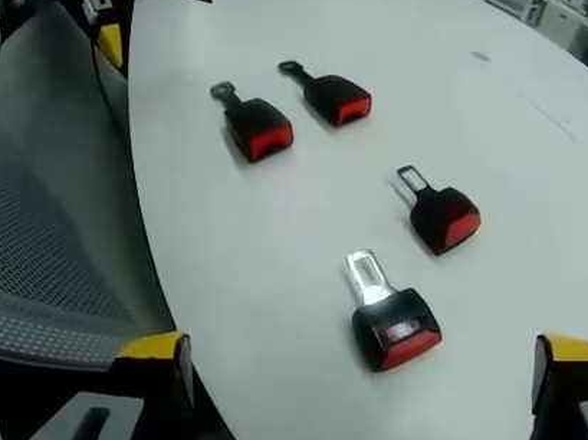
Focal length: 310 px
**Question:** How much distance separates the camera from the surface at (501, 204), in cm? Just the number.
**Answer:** 27.4

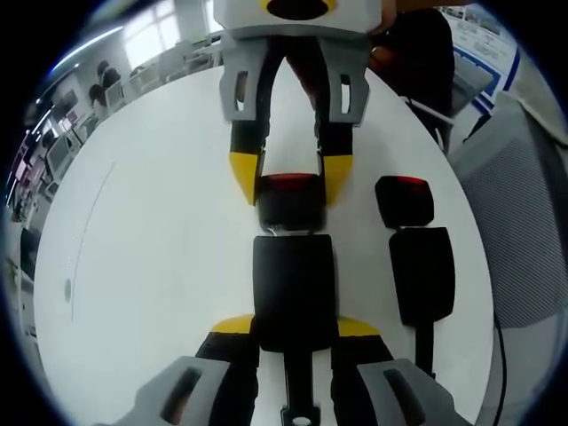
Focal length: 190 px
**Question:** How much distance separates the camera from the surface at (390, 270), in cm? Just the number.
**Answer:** 13.6

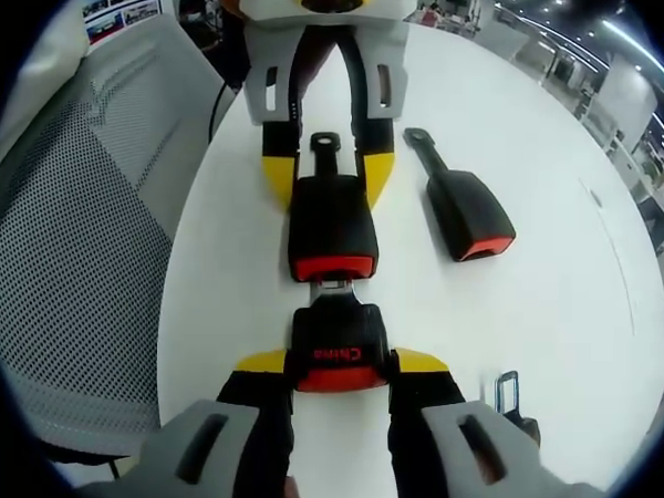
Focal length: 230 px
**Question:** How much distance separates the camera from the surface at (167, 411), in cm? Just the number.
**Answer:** 10.0

